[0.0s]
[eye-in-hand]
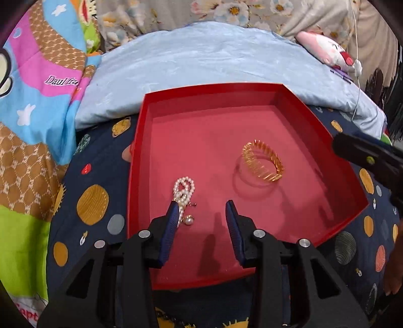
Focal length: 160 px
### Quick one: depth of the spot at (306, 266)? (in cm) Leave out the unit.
4.7

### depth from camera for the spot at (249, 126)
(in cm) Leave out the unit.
22.7

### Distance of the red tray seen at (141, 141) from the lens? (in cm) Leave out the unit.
16.7

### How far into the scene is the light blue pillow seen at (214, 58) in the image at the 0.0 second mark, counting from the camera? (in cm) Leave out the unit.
33.4

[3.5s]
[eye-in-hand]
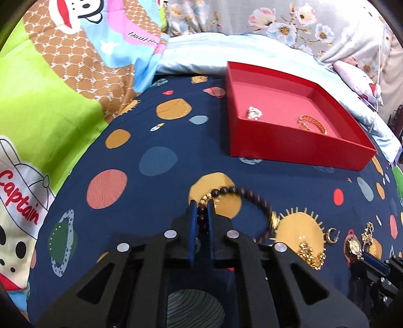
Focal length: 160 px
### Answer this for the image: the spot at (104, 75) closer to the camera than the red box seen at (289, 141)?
no

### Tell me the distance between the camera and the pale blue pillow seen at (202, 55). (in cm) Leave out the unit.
33.5

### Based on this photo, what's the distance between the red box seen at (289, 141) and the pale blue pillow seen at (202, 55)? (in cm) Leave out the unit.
34.0

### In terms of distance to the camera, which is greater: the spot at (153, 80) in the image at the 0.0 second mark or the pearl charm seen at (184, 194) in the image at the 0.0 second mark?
spot at (153, 80) in the image at the 0.0 second mark

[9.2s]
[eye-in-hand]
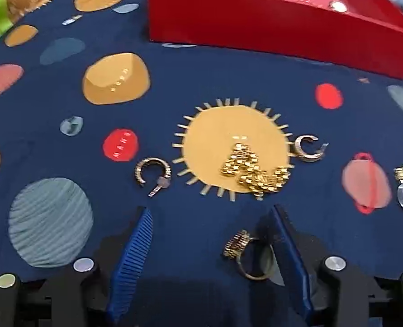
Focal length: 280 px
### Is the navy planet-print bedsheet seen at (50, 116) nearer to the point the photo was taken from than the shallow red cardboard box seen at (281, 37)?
yes

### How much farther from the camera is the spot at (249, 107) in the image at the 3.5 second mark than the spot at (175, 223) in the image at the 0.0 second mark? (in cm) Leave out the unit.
13.0

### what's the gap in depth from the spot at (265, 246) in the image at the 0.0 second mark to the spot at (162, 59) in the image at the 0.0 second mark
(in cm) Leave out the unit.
26.9

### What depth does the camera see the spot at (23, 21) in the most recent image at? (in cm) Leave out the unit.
23.3

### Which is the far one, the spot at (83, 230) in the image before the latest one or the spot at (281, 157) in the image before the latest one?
spot at (281, 157) in the image before the latest one

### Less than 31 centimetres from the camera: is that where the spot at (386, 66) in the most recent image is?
yes

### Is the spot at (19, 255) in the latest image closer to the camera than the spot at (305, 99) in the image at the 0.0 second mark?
yes

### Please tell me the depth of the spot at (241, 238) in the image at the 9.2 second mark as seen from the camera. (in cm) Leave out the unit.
12.3

